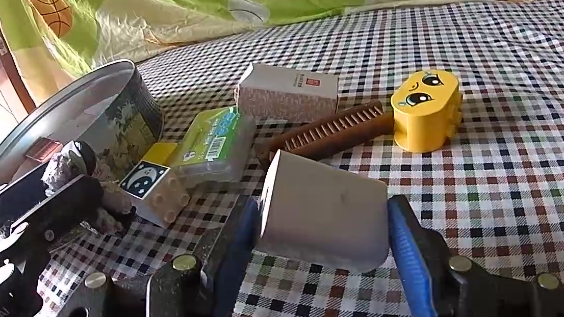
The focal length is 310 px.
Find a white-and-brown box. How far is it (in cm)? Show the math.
Location: (280, 93)
Edges: (236, 87), (337, 103)
Apparent span = sqrt((337 - 236)^2 + (103 - 87)^2) = 102 px
Actual span ≈ 7.6 cm
Depth = focal length * actual span / apparent span = 310 * 7.6 / 102 = 23.1 cm
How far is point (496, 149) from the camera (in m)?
0.183
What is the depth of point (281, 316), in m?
0.127
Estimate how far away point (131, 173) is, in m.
0.194
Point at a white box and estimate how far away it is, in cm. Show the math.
Location: (323, 215)
Edges: (316, 263), (336, 168)
Apparent span = sqrt((336 - 316)^2 + (263 - 168)^2) = 97 px
Actual span ≈ 3.6 cm
Depth = focal length * actual span / apparent span = 310 * 3.6 / 97 = 11.5 cm
